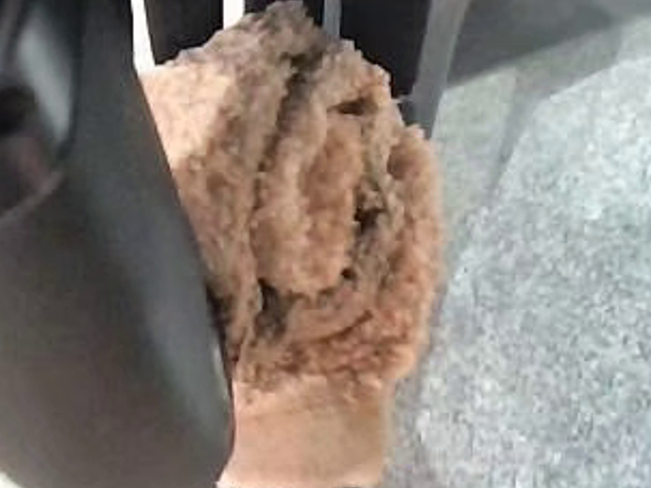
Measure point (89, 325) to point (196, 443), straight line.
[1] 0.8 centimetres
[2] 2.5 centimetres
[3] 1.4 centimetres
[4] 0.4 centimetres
[2]
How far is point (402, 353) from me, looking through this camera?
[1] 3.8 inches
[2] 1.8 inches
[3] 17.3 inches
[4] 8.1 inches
[1]
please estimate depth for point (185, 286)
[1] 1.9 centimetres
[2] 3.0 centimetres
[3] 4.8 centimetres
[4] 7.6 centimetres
[4]
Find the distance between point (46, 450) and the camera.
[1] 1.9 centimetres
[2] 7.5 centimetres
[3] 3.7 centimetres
[2]
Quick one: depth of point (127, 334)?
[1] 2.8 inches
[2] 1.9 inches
[1]
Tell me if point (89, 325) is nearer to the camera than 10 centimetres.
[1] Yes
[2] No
[1]
